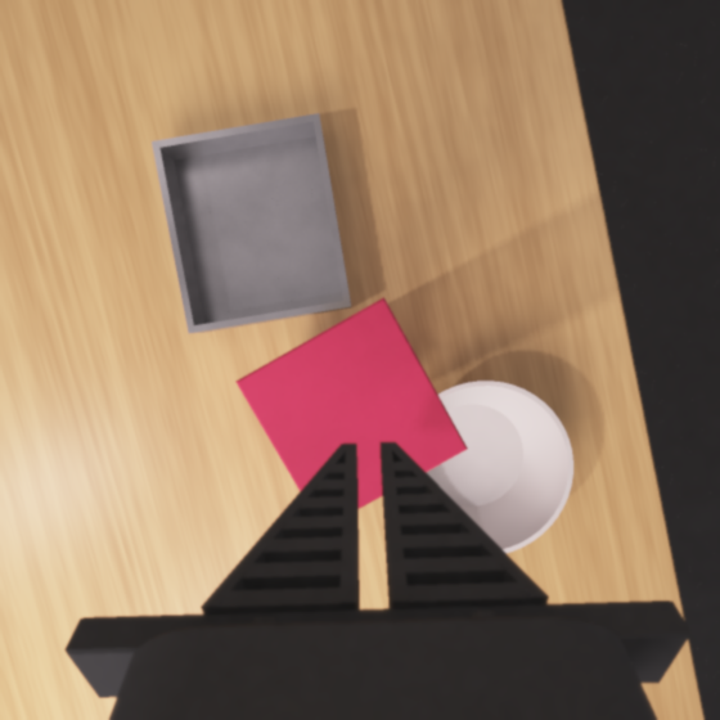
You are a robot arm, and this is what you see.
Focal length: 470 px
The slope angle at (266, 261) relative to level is 0°.
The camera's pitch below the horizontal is 86°.
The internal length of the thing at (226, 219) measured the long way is 10.8 cm.
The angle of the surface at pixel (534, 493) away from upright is 31°.
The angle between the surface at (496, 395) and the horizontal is 62°.
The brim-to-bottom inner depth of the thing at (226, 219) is 2.2 cm.
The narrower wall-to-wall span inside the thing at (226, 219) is 9.3 cm.
